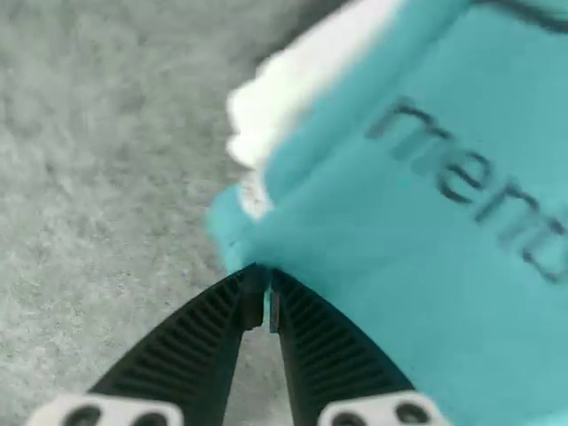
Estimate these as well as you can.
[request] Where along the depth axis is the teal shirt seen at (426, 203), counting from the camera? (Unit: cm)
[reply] The teal shirt seen at (426, 203) is at a depth of 12.5 cm.
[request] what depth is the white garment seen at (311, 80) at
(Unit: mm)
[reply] The depth of the white garment seen at (311, 80) is 117 mm.
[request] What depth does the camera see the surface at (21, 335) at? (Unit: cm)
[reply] The distance from the camera to the surface at (21, 335) is 22.8 cm.
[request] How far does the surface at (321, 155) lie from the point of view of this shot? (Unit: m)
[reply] The camera sees the surface at (321, 155) at a depth of 0.122 m.
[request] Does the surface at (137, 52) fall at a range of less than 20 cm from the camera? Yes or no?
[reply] Yes.
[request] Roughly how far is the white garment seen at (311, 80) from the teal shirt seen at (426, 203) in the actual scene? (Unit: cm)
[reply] The white garment seen at (311, 80) and the teal shirt seen at (426, 203) are 5.2 cm apart.
